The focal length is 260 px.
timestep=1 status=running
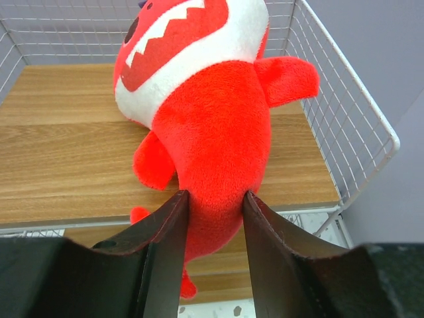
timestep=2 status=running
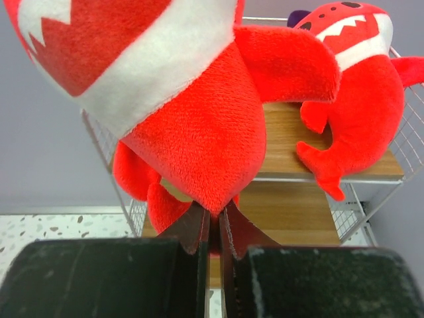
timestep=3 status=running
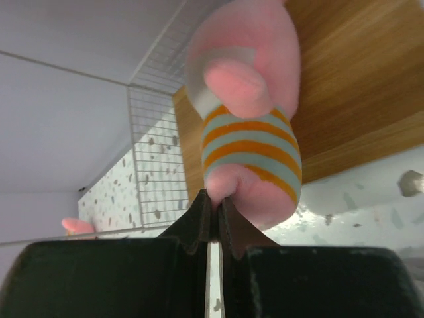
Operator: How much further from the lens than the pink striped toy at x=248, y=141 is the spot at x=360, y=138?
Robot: Roughly 4.7 cm
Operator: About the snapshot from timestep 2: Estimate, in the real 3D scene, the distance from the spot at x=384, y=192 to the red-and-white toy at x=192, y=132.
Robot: Roughly 73.7 cm
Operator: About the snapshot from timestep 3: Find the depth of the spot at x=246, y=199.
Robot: Roughly 12.9 cm
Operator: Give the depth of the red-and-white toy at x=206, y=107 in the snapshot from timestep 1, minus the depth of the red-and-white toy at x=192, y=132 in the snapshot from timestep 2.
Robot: 3.1 cm
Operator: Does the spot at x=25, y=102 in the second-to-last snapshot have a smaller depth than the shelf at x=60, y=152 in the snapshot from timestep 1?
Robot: Nope
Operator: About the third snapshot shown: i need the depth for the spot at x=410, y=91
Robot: Roughly 17.1 cm
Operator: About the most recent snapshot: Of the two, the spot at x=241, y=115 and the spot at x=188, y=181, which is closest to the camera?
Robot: The spot at x=241, y=115
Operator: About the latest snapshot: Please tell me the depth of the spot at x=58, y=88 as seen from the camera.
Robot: Roughly 34.6 cm
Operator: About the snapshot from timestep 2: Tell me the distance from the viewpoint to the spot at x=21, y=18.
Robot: Roughly 8.7 cm
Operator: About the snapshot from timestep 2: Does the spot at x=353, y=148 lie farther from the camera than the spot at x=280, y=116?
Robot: Nope
